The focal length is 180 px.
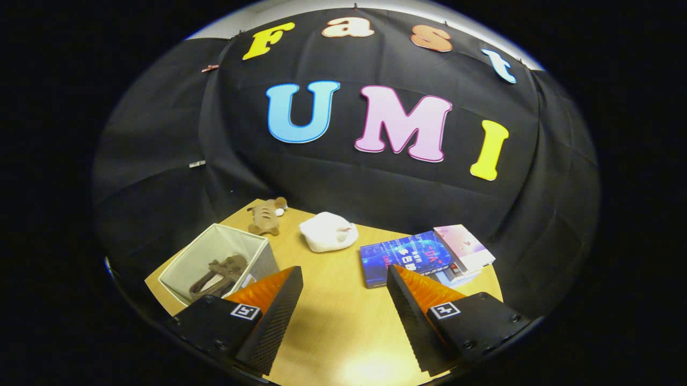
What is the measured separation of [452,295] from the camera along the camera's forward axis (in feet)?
0.265

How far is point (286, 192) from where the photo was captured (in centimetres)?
83.1

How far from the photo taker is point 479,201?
65.0cm

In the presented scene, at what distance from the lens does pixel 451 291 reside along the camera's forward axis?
0.086m

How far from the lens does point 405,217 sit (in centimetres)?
76.0

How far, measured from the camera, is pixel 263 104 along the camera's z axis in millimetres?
638

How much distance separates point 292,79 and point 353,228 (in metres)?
0.759

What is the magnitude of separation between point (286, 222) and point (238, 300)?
25.25 inches

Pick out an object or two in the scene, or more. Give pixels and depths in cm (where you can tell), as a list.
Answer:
- brown plush toy (267, 215): 62.0 cm
- blue book (400, 255): 47.7 cm
- table (335, 321): 32.1 cm
- brown shoe (219, 276)
- open white fabric storage box (184, 258)
- pink book (463, 247): 45.6 cm

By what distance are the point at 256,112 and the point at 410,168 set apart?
0.763 meters

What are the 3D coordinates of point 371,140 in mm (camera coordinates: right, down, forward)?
(90, -265, 640)

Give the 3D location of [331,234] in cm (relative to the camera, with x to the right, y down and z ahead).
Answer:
(-5.0, 12.0, 52.4)

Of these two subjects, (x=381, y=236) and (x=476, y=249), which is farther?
(x=381, y=236)

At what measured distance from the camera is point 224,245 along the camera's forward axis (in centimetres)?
41.6

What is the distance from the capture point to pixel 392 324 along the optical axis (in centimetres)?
31.0

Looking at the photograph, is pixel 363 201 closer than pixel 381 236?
No

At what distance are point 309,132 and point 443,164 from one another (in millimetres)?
566

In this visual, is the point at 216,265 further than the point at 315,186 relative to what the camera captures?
No
